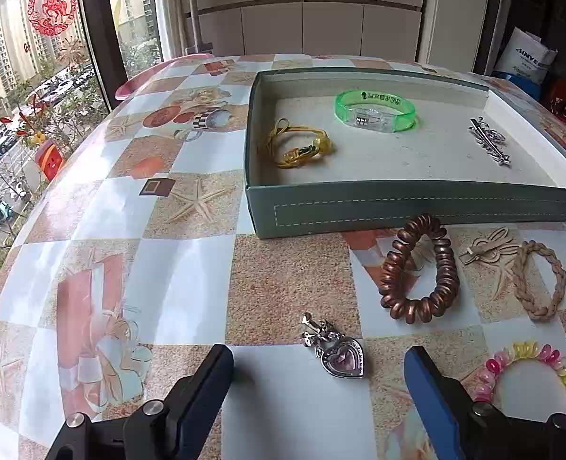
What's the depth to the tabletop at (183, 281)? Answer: Roughly 14.9 cm from the viewpoint.
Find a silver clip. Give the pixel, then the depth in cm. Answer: (491, 139), 23.1 cm
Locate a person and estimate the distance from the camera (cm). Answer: I don't see the person anywhere in the frame.
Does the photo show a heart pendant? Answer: yes
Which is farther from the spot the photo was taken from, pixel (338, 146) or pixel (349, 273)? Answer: Pixel (338, 146) is more distant.
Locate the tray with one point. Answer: (410, 208)
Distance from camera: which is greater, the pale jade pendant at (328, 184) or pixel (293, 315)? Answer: I can't answer that: there isn't a pale jade pendant in the photo.
